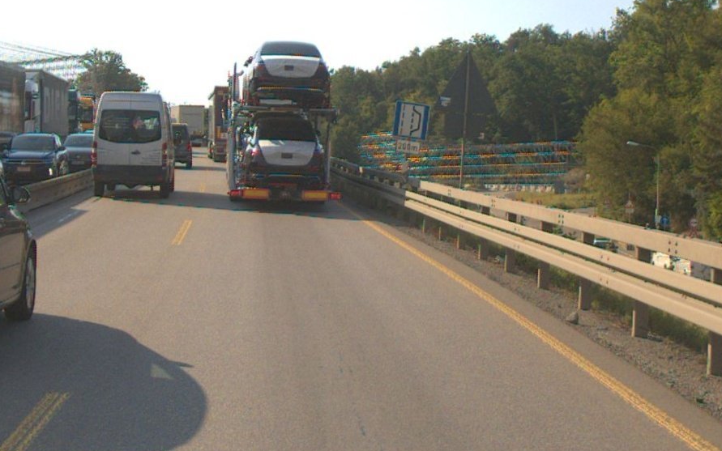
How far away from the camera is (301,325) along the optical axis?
37.8ft

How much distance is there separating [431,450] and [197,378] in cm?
239

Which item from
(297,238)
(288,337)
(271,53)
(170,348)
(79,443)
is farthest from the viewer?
(271,53)

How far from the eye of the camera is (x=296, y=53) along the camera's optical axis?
94.4 feet

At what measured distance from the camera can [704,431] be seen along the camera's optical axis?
295 inches

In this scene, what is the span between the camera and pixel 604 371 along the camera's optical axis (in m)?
9.44

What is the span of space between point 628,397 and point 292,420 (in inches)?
92.1

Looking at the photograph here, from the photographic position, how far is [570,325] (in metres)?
11.8

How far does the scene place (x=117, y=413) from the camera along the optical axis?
759cm

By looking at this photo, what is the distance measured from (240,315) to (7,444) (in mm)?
5281

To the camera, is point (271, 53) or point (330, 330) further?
point (271, 53)

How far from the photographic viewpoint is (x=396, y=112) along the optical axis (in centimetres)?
3165

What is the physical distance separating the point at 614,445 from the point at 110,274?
9.37 metres

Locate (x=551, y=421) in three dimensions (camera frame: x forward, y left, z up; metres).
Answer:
(7.69, -1.10, -1.08)

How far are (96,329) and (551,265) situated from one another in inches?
264

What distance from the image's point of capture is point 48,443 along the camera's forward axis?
6781 millimetres

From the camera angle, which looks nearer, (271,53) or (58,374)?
(58,374)

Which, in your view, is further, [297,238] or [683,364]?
[297,238]

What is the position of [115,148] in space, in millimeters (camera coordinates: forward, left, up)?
(32385, 6136, 1825)

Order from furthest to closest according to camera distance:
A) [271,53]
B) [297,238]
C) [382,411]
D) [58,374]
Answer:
[271,53] → [297,238] → [58,374] → [382,411]

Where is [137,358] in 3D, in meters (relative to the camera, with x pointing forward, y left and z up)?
(9.51, 1.63, -0.92)

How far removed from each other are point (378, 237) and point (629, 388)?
45.6ft

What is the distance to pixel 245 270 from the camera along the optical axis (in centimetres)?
1629
